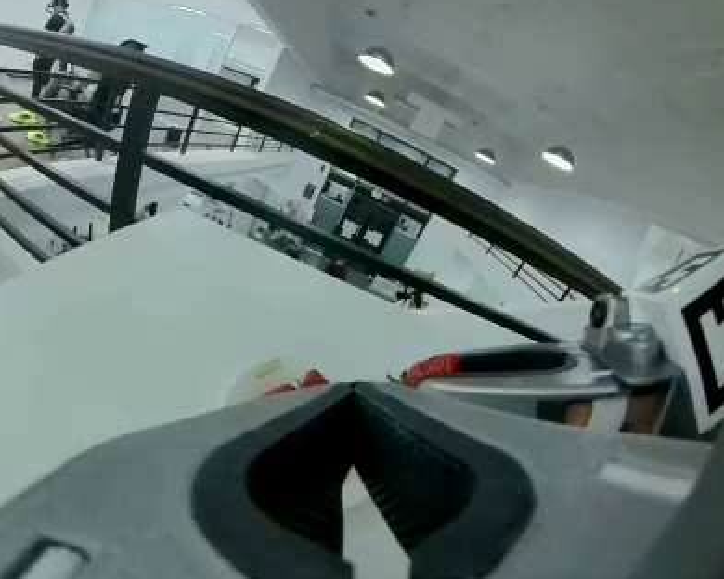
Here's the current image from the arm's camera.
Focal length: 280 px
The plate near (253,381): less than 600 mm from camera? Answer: yes
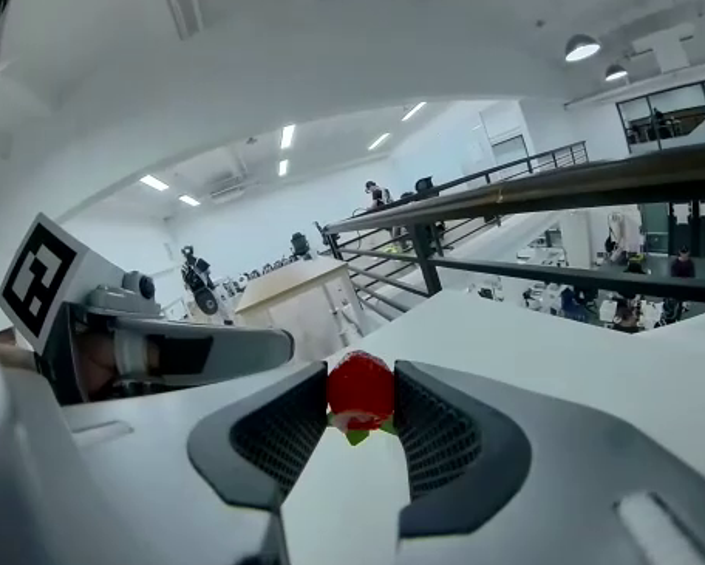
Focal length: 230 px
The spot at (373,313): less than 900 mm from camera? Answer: no
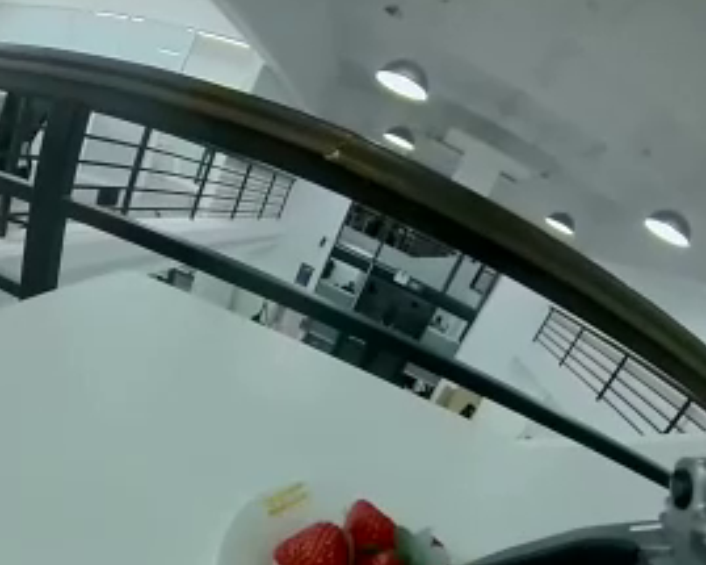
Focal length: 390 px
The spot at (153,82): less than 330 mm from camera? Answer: no
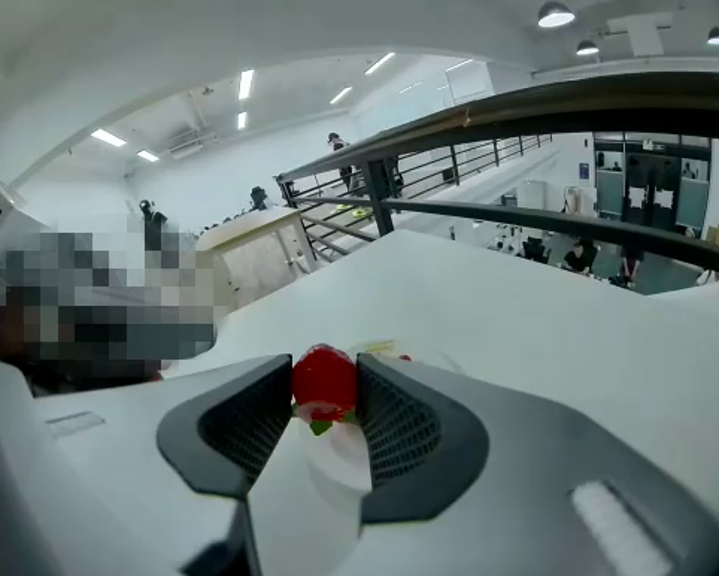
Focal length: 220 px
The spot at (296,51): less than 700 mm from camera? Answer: no
